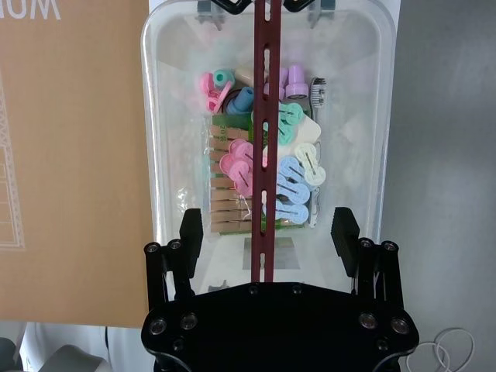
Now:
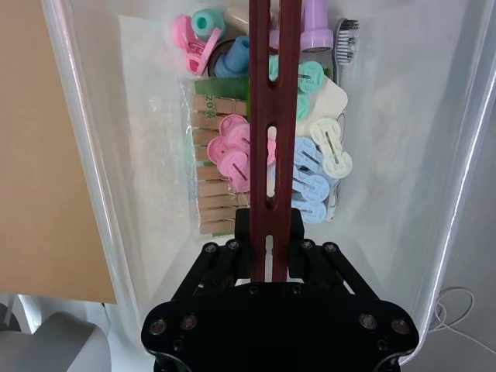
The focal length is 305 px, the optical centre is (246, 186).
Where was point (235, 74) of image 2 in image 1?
[241, 111]
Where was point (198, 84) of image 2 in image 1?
[215, 117]
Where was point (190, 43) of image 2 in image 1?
[210, 91]
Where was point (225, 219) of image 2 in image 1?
[230, 221]
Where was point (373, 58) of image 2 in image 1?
[337, 103]
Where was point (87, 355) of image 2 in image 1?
out of view
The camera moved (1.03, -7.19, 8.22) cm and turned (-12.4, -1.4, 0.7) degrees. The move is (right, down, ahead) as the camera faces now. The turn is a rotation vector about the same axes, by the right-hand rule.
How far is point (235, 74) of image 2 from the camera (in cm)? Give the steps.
Match in image 1: (241, 111)
Lens distortion: small
Corrected for the turn = (241, 111) rotated by (12.4, 1.4, -0.7) degrees = (247, 36)
Parallax in y = 36 - 74 = -38 px
Pixels from centre = 36 - 186 = -150 px
Depth = (focal length * move down - pixels from centre * move ahead) / parallax = (305 * (-7.19) - (-150) * 8.22) / (-38) = (-2192.95 - (-1233)) / (-38) = -959.95 / (-38) = 25.3 cm
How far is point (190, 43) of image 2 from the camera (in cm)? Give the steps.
Match in image 1: (210, 91)
Lens distortion: small
Corrected for the turn = (210, 91) rotated by (12.4, 1.4, -0.7) degrees = (213, 13)
Parallax in y = 13 - 43 = -30 px
Pixels from centre = 13 - 186 = -173 px
Depth = (focal length * move down - pixels from centre * move ahead) / parallax = (305 * (-7.19) - (-173) * 8.22) / (-30) = (-2192.95 - (-1422.06)) / (-30) = -770.89 / (-30) = 25.7 cm
